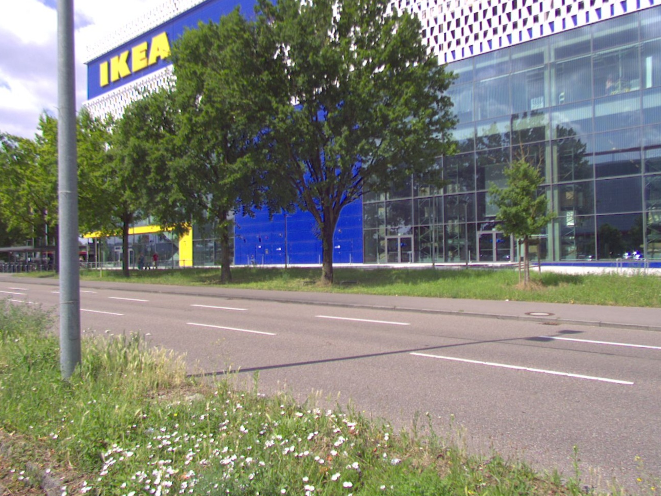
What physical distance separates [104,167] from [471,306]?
27726 millimetres

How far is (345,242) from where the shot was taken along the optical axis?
4540 centimetres

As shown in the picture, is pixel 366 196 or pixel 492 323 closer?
pixel 492 323

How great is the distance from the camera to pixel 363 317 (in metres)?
15.4

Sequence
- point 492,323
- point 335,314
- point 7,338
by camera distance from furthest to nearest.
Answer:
point 335,314 → point 492,323 → point 7,338

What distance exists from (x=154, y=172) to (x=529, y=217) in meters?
18.9

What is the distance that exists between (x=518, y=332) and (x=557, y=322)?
7.43 ft

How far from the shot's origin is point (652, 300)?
1543cm

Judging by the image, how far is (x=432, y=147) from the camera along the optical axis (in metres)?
23.2

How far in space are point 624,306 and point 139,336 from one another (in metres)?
13.6

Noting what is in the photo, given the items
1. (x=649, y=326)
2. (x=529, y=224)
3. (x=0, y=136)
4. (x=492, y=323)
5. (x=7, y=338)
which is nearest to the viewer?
(x=7, y=338)

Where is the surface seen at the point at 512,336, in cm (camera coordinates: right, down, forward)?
(377, 179, 1064)

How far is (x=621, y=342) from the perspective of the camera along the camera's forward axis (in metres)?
9.96

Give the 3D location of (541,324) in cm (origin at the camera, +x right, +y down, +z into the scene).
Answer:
(548, 193, 1332)

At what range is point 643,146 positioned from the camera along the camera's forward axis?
3161 centimetres

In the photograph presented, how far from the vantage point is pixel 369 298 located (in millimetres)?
20929

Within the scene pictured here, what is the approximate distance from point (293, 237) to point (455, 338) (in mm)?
39780

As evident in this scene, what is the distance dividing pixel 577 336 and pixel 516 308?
5.44m

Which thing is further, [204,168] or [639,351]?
[204,168]

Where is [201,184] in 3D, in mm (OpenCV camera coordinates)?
(-7787, -3762, 30902)

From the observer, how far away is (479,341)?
32.8ft

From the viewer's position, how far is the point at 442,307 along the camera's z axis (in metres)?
17.3
